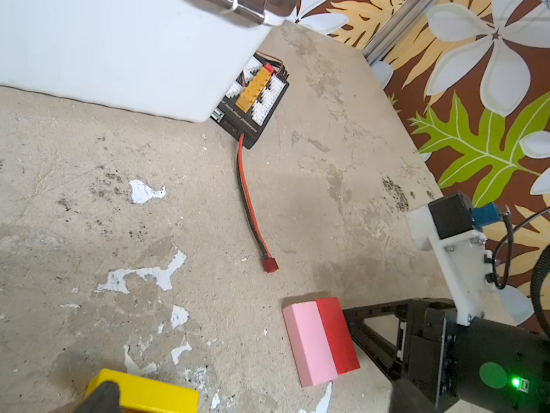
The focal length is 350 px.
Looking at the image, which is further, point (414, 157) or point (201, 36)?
point (414, 157)

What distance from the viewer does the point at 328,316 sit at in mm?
315

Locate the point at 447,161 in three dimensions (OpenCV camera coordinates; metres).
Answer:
(0.337, -0.082, 0.702)

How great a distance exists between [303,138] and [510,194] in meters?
0.41

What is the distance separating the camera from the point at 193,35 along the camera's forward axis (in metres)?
0.25

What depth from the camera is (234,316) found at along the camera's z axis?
275 mm

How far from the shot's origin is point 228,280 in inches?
11.27

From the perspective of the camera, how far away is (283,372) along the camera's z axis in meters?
0.28

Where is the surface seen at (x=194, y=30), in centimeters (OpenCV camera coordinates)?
(-5.8, -11.8, 24.7)

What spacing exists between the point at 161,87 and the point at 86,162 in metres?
0.08

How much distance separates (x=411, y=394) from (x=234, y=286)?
21.1 centimetres

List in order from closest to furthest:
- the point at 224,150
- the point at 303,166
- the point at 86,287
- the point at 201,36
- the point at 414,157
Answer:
the point at 86,287, the point at 201,36, the point at 224,150, the point at 303,166, the point at 414,157

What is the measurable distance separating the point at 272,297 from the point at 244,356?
5.7 cm

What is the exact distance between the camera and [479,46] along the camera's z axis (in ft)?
2.17

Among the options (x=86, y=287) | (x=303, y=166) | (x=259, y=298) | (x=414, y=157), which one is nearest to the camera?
(x=86, y=287)

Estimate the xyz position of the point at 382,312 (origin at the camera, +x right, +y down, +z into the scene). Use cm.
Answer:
(8.7, 8.1, 29.0)

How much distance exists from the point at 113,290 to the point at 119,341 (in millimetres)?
31

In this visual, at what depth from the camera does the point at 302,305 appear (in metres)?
0.30

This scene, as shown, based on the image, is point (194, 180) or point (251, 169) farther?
point (251, 169)

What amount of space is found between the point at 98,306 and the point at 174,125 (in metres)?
0.18

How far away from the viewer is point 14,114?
24.4 cm

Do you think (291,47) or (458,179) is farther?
(458,179)

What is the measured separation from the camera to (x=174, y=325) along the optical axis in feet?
0.80
